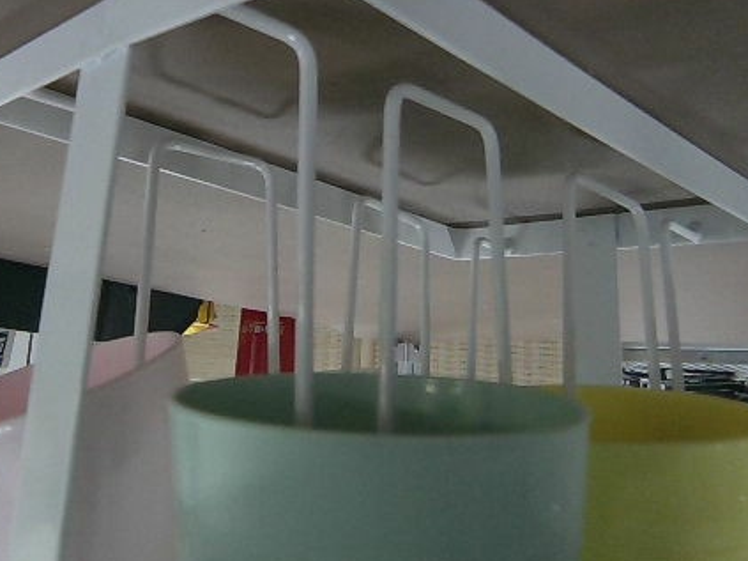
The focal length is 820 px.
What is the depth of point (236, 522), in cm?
12.2
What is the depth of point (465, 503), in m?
0.114
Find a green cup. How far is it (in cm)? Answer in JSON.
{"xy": [467, 496], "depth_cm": 11.4}
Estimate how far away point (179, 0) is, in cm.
15.7
